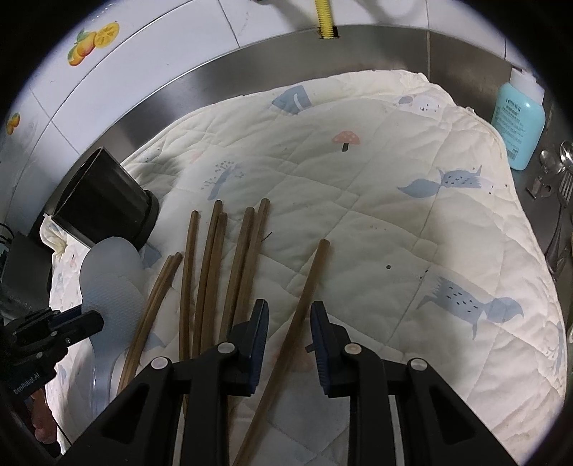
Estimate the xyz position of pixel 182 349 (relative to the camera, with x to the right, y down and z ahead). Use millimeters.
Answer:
(-78, 76, 137)

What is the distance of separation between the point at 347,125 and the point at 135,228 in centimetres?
26.4

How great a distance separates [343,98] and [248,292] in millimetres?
260

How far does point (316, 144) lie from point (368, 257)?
0.13 metres

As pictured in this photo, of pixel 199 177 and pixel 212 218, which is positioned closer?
pixel 212 218

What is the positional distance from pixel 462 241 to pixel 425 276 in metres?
0.04

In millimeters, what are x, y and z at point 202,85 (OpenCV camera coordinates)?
(-113, -216, 219)

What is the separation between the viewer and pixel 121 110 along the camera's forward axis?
0.709ft

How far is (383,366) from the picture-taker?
2.61 inches

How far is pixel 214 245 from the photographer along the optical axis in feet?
0.57

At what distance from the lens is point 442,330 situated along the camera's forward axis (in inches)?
4.02

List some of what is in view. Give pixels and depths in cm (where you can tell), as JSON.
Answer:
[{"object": "single chopstick", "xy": [304, 293], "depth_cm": 13.8}, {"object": "blue bottle", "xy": [519, 121]}]

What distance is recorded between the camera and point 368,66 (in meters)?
0.23

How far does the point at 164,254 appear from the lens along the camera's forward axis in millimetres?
197

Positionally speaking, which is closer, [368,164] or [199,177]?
[368,164]

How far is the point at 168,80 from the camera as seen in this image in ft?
0.69

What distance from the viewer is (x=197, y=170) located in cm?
24.8

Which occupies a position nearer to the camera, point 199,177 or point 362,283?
point 362,283
